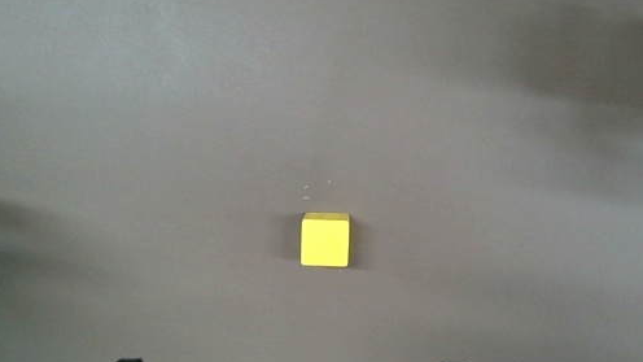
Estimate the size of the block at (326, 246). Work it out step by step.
Real span ~ 5.6 cm
Endpoints: (326, 213), (326, 266)
Span in pixels = 266 - 213 = 53 px
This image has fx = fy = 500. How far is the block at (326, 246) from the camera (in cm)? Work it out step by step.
Depth = focal length * real span / span in pixels = 500 * 5.6 / 53 = 52.8 cm
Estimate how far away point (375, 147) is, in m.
0.56
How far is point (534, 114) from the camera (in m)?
0.55
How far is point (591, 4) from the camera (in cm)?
52.8
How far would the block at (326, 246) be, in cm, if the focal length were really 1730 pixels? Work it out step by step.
Depth = focal length * real span / span in pixels = 1730 * 5.6 / 53 = 182.8 cm
